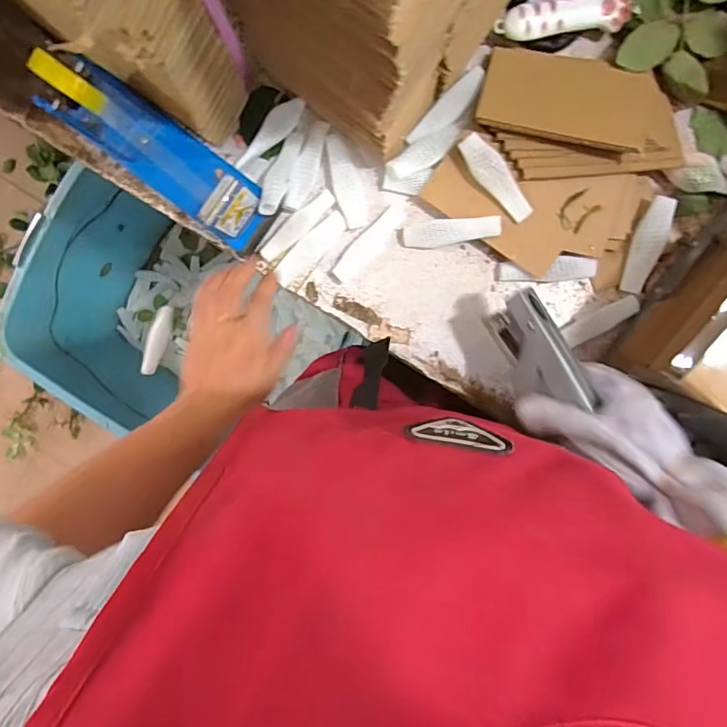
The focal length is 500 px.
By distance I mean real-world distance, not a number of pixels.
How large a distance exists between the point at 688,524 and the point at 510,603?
25.5 cm

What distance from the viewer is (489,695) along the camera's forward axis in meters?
0.13

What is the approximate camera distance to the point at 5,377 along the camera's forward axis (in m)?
1.43

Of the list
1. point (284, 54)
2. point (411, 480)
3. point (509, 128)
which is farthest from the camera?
point (509, 128)

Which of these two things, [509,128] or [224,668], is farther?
[509,128]

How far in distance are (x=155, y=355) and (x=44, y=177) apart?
106.1 centimetres

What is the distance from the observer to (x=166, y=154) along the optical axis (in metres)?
0.46

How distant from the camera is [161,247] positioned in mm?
1281

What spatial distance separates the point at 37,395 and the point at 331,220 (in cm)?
125.7

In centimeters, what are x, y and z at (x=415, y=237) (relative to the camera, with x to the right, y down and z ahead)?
(4.9, -12.0, 47.7)

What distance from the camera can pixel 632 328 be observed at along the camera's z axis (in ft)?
1.56

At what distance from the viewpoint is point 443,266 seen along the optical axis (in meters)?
0.49

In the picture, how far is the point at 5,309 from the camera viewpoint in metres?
0.98

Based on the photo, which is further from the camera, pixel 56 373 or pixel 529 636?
pixel 56 373

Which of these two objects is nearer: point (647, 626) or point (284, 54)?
point (647, 626)

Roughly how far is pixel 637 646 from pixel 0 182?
1725 mm

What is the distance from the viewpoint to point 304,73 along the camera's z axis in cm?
38.8

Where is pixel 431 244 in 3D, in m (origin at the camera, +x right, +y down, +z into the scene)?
(0.065, -0.114, 0.480)

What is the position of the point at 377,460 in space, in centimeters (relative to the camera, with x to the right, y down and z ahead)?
(0.6, 3.9, 19.9)

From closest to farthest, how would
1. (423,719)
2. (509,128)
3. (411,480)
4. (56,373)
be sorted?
(423,719), (411,480), (509,128), (56,373)

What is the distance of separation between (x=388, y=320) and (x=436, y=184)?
0.441 ft

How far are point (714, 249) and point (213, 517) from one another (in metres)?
0.47

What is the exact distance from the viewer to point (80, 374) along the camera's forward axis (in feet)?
3.46
